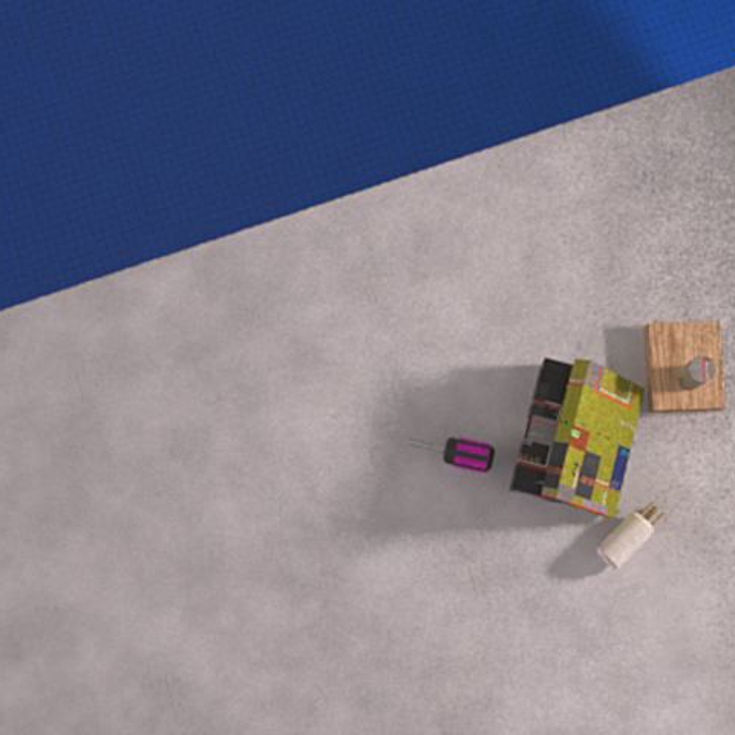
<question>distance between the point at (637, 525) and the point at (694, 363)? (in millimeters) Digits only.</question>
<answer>146</answer>
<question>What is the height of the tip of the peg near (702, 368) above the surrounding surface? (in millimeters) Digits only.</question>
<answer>51</answer>
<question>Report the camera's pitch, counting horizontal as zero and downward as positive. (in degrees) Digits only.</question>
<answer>80</answer>
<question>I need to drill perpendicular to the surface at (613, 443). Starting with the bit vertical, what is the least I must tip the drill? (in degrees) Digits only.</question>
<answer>47</answer>
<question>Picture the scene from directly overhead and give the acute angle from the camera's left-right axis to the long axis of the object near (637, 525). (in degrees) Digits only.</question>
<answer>44</answer>
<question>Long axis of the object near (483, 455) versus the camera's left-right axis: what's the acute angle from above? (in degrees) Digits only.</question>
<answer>13</answer>
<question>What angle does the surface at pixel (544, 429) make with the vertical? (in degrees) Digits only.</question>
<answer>90</answer>
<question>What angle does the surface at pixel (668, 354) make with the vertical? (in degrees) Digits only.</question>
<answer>90</answer>
